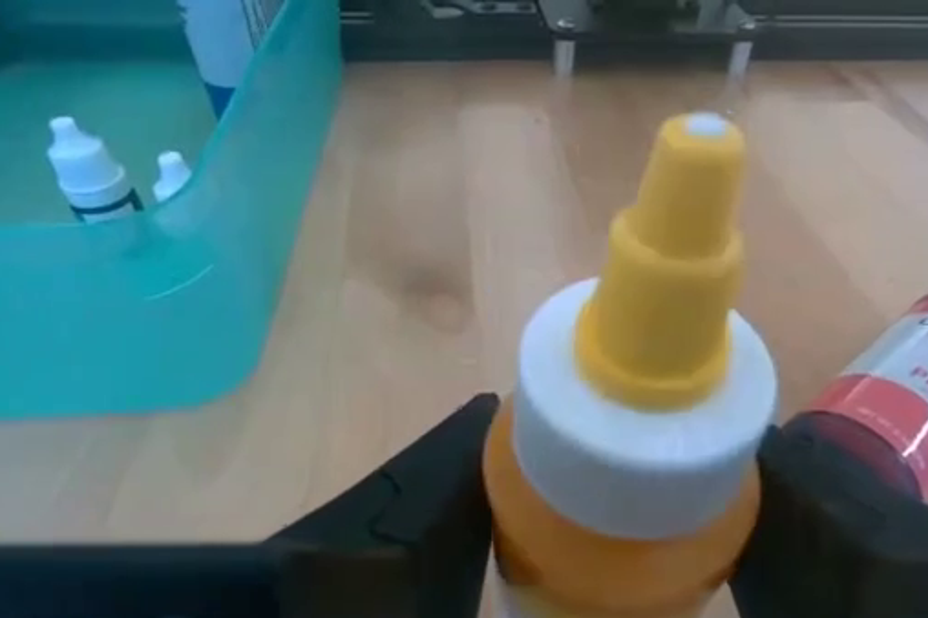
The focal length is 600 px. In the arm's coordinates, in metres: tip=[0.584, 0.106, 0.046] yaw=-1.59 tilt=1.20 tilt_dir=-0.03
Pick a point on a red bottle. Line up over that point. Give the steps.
Red bottle: at (908, 408)
Spot straight below the gripper: (589, 554)
Offset right in the image ~ 0.072 m
Offset up in the image ~ 0.019 m
Image right, in the arm's axes = (cos(yaw), sin(yaw)) = (cos(-1.59), sin(-1.59)) = (-0.019, -1.000)
Image up, in the arm's axes = (-sin(yaw), cos(yaw)) = (1.000, -0.019)
Move = offset right * image right + offset up * image up = 0.072 * (-0.019, -1.000) + 0.019 * (1.000, -0.019) = (0.018, -0.072) m
Target = tip + move = (0.584, 0.106) + (0.018, -0.072) = (0.602, 0.034) m
Distance to move = sqrt(0.018**2 + (-0.072)**2) = 0.074 m
Lined up before moving (within 0.02 m)? 0.074 >= 0.02, so no
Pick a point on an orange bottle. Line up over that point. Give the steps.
Orange bottle: at (636, 412)
Spot straight below the gripper: (589, 554)
Offset right in the image ~ -0.002 m
Offset up in the image ~ -0.032 m (as if seen from straight overhead; perspective puts the point's pixel above the landing spot)
Image right, in the arm's axes = (cos(yaw), sin(yaw)) = (cos(-1.59), sin(-1.59)) = (-0.019, -1.000)
Image up, in the arm's axes = (-sin(yaw), cos(yaw)) = (1.000, -0.019)
Move = offset right * image right + offset up * image up = -0.002 * (-0.019, -1.000) + (-0.032) * (1.000, -0.019) = (-0.032, 0.003) m
Target = tip + move = (0.584, 0.106) + (-0.032, 0.003) = (0.552, 0.109) m
Distance to move = sqrt((-0.032)**2 + 0.003**2) = 0.032 m
Lined up before moving (within 0.02 m)? 0.032 >= 0.02, so no
